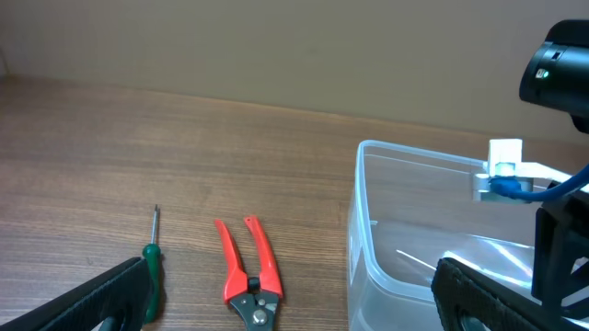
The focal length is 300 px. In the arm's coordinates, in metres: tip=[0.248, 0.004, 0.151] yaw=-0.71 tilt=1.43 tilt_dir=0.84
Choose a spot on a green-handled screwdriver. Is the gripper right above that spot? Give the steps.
Green-handled screwdriver: at (152, 252)
Spot straight below the gripper: below the picture
Offset right in the picture ≈ -0.111 m
Offset up in the picture ≈ 0.123 m
Picture right, in the arm's axes = (cos(yaw), sin(yaw)) = (cos(-0.71), sin(-0.71)) = (0.758, -0.652)
Picture up, in the arm's axes = (-sin(yaw), cos(yaw)) = (0.652, 0.758)
Move = offset right × picture right + offset up × picture up = -0.111 × (0.758, -0.652) + 0.123 × (0.652, 0.758) = (-0.004, 0.166) m
Target = tip + move = (0.248, 0.004) + (-0.004, 0.166) = (0.244, 0.170) m
Distance to move = √((-0.004)² + 0.166²) = 0.166 m
Lined up (within 0.02 m)? 0.166 ≥ 0.02, so no
